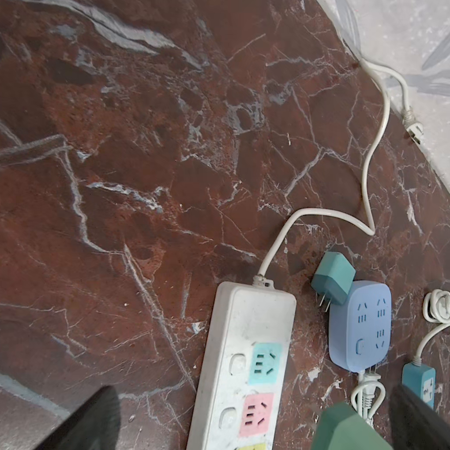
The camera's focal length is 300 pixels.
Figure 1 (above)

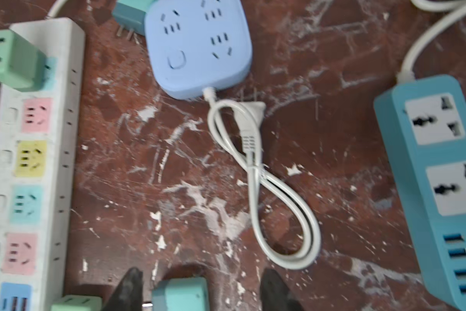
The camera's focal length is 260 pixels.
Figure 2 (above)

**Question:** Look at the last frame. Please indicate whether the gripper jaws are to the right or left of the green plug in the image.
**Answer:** right

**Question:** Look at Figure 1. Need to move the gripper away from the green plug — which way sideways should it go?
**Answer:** left

